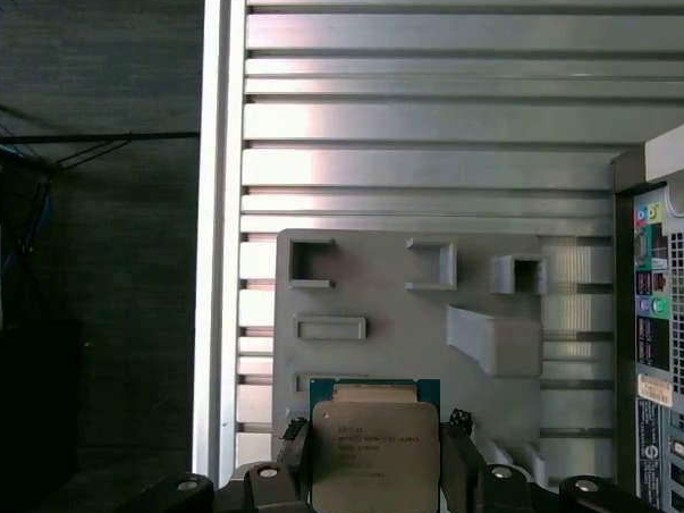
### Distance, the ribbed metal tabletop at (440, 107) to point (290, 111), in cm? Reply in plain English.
I get 12.7 cm.

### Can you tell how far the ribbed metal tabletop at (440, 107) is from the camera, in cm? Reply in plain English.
Maybe 38.0 cm.

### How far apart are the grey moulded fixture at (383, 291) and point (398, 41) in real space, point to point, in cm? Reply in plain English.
Best guess: 21.3 cm.

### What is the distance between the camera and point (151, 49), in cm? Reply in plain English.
126.4 cm, roughly.

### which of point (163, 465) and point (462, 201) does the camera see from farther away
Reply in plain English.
That would be point (163, 465).

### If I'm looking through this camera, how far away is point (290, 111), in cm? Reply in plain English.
38.6 cm, roughly.

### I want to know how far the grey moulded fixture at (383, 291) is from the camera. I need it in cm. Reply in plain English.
The grey moulded fixture at (383, 291) sits about 36.8 cm away.

